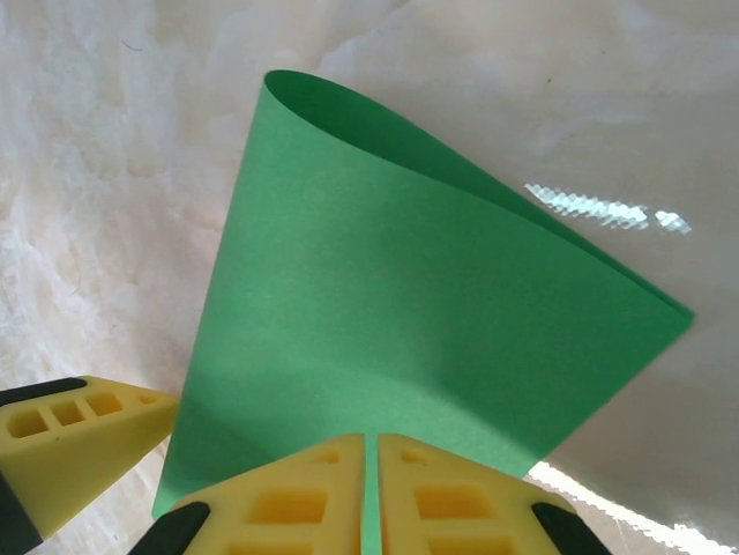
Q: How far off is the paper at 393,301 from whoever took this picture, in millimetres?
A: 79 millimetres from the camera.
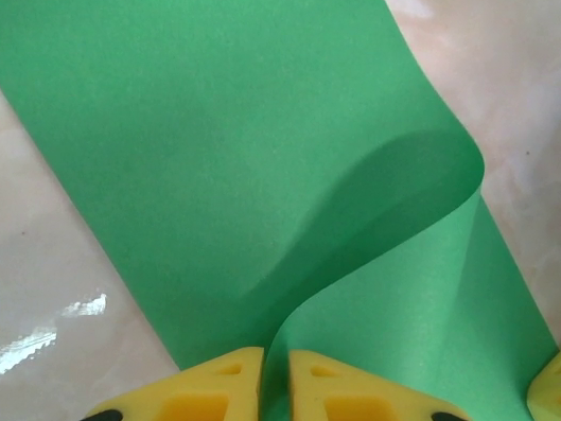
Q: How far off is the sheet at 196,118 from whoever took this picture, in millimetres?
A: 101 millimetres from the camera.
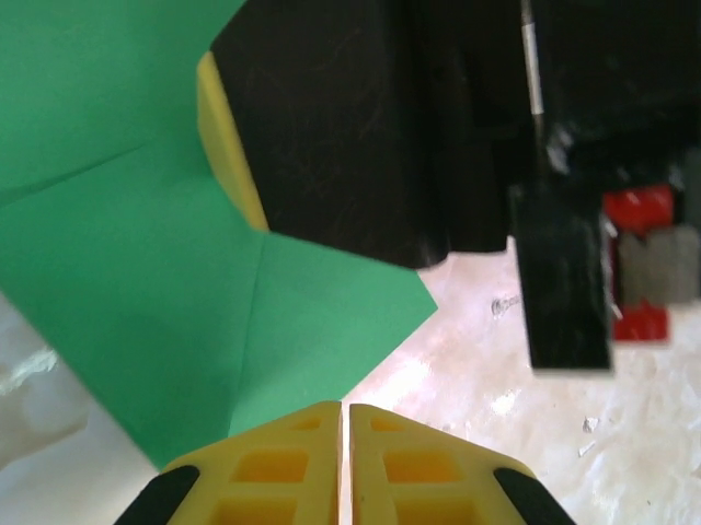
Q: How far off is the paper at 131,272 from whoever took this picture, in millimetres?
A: 109 millimetres from the camera.
